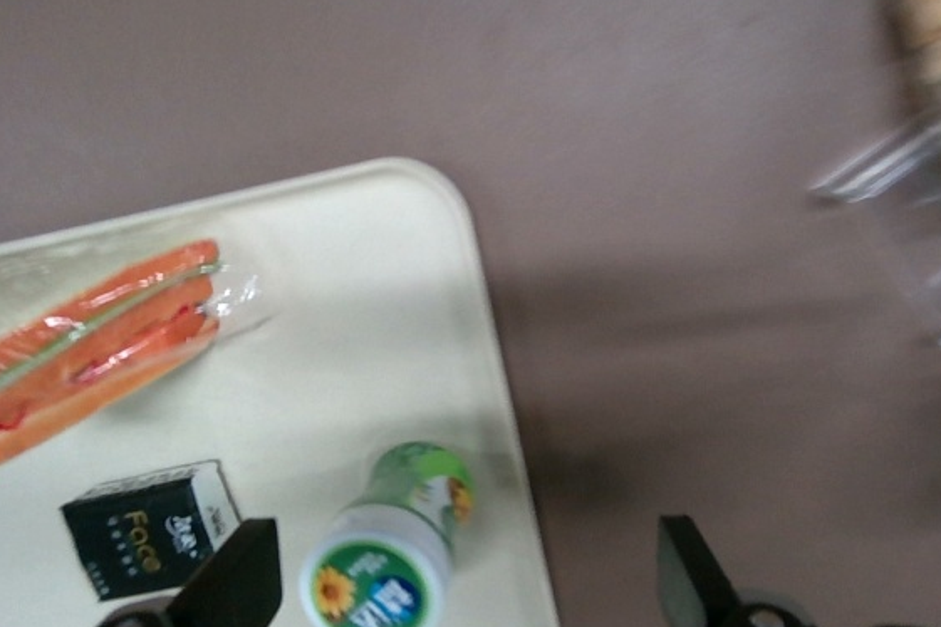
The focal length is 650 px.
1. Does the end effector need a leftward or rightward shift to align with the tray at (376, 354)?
Left, as far as I can tell.
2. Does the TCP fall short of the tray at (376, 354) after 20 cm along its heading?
no
